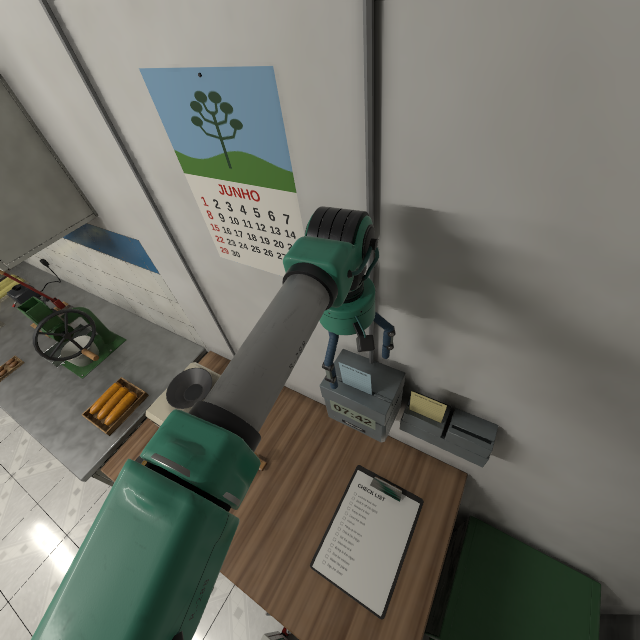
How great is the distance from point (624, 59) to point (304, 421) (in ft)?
3.836

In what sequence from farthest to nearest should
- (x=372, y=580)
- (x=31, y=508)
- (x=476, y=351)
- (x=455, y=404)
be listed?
(x=31, y=508) > (x=372, y=580) > (x=455, y=404) > (x=476, y=351)

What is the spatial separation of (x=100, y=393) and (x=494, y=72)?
5.519 ft

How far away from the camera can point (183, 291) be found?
3.936 ft

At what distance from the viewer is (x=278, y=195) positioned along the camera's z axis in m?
0.628

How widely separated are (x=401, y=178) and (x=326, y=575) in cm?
102.4

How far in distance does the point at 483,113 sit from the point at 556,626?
1493 millimetres

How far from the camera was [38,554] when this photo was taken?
185.7 centimetres

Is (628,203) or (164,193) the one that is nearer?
(628,203)

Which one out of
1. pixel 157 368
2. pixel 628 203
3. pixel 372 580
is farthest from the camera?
pixel 157 368

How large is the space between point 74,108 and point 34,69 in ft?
0.341

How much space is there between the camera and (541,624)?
3.446 feet

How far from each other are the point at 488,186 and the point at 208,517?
18.76 inches

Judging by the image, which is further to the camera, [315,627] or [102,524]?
[315,627]

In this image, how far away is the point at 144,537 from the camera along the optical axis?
0.729 feet

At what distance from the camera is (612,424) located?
23.80 inches

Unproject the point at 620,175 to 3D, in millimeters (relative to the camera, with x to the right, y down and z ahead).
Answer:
(325, -156, 355)

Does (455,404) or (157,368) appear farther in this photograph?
(157,368)

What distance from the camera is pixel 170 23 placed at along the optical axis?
19.53 inches

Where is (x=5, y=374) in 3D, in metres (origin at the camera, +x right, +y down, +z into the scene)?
(-1.494, 0.259, 1.559)

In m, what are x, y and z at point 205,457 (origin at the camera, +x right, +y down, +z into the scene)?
(-0.086, 0.103, 0.247)

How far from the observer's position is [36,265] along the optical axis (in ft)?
7.080

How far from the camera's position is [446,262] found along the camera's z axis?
543 millimetres
